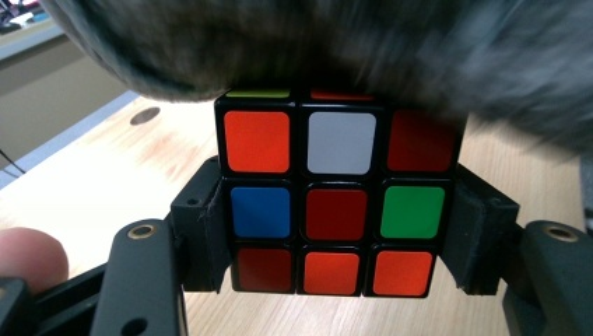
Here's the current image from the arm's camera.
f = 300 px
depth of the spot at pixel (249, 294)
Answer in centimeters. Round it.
20
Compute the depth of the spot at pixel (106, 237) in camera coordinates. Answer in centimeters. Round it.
28
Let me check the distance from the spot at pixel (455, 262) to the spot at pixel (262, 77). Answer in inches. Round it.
3
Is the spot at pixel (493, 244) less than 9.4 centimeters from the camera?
Yes
